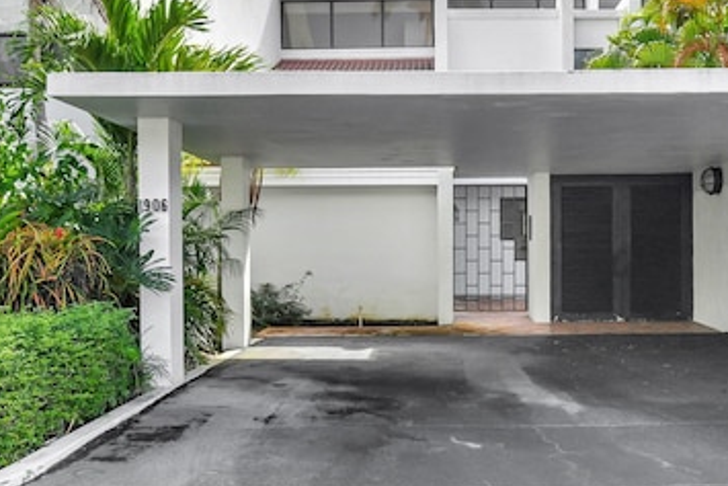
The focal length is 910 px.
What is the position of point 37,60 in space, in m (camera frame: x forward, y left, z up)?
(10.06, 3.54, 1.98)

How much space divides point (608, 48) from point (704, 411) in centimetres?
1065

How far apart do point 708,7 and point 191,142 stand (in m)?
7.64

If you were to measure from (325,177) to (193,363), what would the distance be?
21.4 ft

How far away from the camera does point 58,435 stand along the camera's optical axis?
22.5 feet

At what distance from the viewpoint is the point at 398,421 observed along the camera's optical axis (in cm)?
754

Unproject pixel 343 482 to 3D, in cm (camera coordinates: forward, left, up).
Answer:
(573, 13, -152)

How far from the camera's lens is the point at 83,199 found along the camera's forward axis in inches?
349

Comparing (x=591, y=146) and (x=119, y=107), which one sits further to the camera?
(x=591, y=146)

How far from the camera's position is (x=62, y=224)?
8703mm

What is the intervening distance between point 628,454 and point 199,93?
14.7 feet

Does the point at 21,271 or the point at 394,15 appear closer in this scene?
the point at 21,271

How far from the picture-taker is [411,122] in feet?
30.7

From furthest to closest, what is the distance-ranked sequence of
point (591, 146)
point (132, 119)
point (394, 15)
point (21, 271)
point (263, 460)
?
1. point (394, 15)
2. point (591, 146)
3. point (132, 119)
4. point (21, 271)
5. point (263, 460)

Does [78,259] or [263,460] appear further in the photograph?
[78,259]

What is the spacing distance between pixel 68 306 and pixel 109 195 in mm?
1995

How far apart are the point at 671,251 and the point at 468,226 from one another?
4272mm

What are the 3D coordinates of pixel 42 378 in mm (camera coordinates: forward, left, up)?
(6461, 2260, -953)

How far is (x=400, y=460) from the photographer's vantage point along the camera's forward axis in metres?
6.26

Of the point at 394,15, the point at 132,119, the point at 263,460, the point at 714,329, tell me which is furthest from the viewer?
the point at 394,15

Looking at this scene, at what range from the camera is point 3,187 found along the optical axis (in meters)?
9.42

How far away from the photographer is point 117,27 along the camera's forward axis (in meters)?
9.18

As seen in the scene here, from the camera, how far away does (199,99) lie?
7.98 metres
